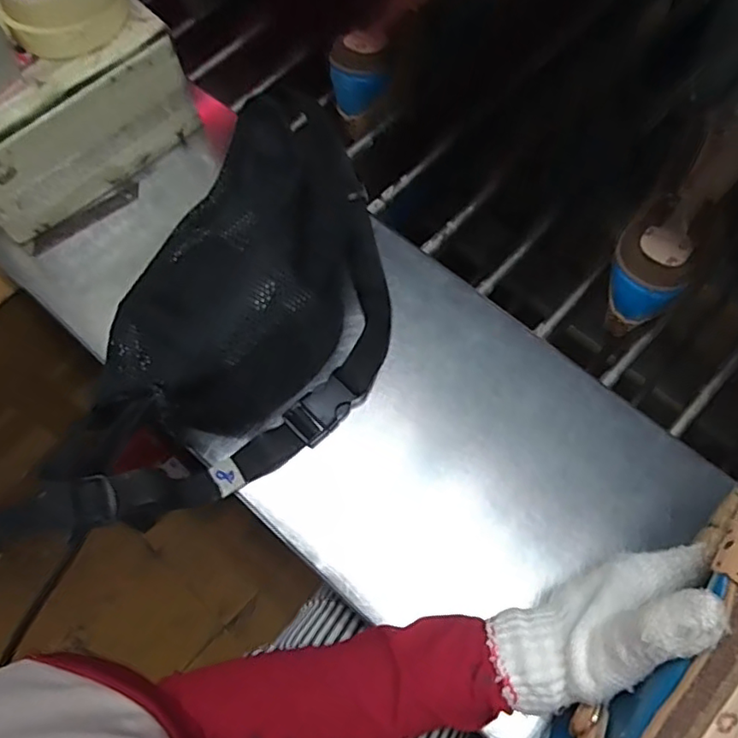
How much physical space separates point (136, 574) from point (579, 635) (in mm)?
1097

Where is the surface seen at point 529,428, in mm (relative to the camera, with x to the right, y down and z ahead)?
(114, 45, 426)

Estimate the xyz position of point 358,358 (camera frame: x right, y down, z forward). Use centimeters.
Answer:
(-0.7, -0.3, 43.9)

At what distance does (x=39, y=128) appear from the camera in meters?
0.481

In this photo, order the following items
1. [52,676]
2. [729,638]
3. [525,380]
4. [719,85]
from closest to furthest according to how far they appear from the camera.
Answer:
[729,638], [52,676], [525,380], [719,85]

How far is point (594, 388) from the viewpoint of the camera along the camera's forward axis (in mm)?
440

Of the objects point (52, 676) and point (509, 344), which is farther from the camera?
point (509, 344)

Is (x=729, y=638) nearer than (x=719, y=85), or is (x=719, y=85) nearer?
(x=729, y=638)

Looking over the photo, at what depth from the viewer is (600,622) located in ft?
0.953

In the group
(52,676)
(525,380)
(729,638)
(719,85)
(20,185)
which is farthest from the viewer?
(719,85)

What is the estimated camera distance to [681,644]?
0.245 m

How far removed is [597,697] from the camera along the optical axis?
0.286 m

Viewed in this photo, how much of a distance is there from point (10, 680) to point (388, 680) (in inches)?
7.33

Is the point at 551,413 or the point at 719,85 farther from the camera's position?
the point at 719,85

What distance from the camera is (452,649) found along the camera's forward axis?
1.024 feet

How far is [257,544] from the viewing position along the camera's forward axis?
46.45 inches

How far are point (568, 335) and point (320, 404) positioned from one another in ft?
1.891

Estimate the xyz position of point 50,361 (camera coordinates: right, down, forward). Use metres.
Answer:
(-0.365, -0.002, 0.713)

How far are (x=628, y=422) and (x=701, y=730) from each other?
0.224 meters

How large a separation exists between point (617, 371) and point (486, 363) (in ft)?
0.402

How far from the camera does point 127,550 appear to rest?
1.209 m

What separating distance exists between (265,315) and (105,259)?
0.256 m

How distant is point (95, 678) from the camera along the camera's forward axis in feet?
1.024
